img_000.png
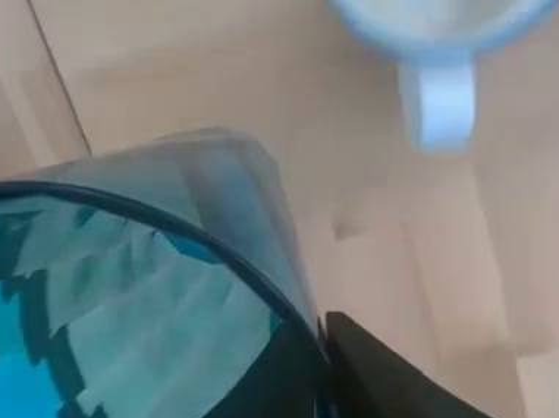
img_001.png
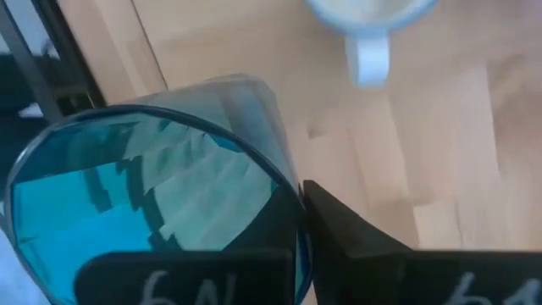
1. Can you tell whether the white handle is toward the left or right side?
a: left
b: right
b
